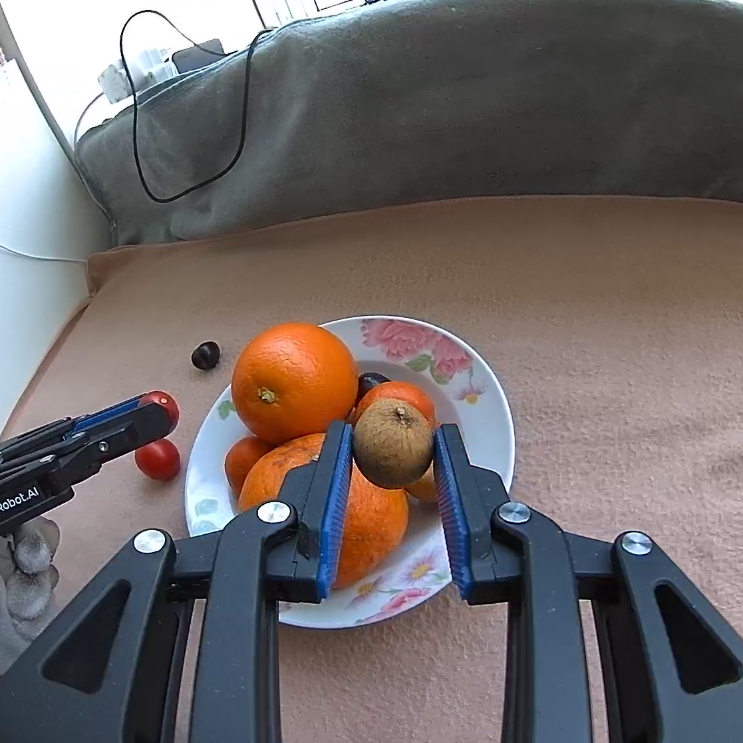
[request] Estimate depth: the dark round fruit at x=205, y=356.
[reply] Approximately 30.3 centimetres.
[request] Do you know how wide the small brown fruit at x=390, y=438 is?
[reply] Maybe 2.3 centimetres.
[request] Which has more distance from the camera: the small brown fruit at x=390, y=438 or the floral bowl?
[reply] The floral bowl.
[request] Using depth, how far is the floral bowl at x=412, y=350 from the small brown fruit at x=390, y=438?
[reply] ~12.8 centimetres
